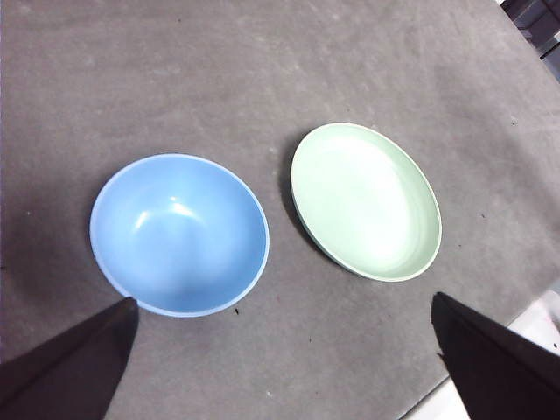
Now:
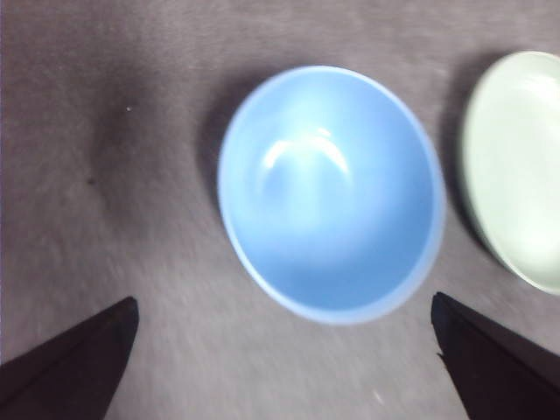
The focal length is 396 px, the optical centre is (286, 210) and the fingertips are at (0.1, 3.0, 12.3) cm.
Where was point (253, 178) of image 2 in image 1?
[126, 239]
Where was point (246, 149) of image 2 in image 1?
[115, 219]
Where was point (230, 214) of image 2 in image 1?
[107, 266]
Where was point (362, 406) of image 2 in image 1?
[257, 405]
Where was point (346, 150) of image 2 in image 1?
[198, 209]
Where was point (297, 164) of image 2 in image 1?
[160, 224]
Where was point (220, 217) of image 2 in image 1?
[101, 272]
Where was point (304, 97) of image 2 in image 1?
[155, 178]
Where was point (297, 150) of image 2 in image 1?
[158, 216]
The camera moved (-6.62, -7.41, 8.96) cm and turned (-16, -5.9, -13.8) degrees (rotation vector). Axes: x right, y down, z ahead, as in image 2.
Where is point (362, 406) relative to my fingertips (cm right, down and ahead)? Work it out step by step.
Match in image 1: (257, 405)
Lens distortion: small
Corrected for the turn = (257, 405) rotated by (16, 5.9, 13.8) degrees = (270, 275)
Shift in y = 275 − 406 = -131 px
Pixels from centre = 275 − 210 = 65 px
Depth = (focal length × move down − pixels from centre × move ahead) / shift = (396 × (-7.41) − 65 × 8.96) / (-131) = (-2934.36 − 582.4) / (-131) = -3516.76 / (-131) = 26.8 cm
Right of the camera = (x − centre x) × depth / focal length = (362 − 286) × 26.8 / 396 = 5.1 cm
Down from the camera = (y − centre y) × depth / focal length = (406 − 210) × 26.8 / 396 = 13.3 cm
Offset = (right, down, depth) − fingertips = (5.1, 13.3, 26.8) − (0.1, 3.0, 12.3) = (5.0, 10.3, 14.5) cm
Between the fingers? no
